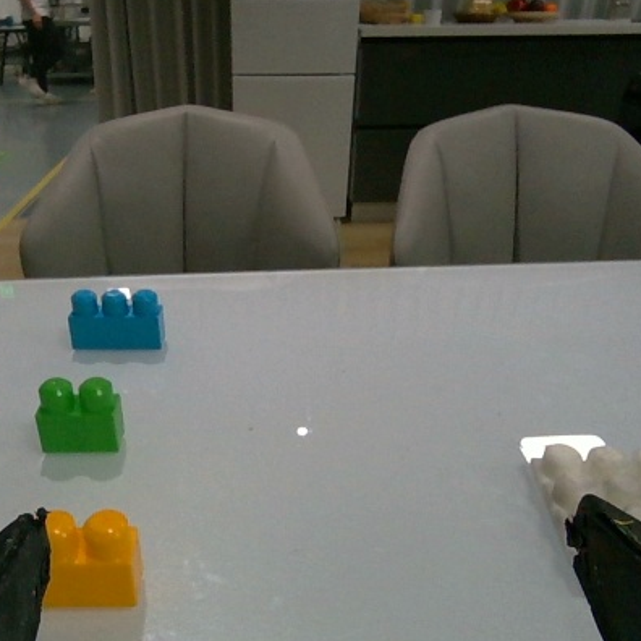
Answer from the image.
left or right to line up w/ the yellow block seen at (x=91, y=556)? Left.
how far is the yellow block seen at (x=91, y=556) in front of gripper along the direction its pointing 19.5 cm.
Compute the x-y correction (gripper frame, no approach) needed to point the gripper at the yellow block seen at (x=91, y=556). Left 9.2 cm; down 21.6 cm.
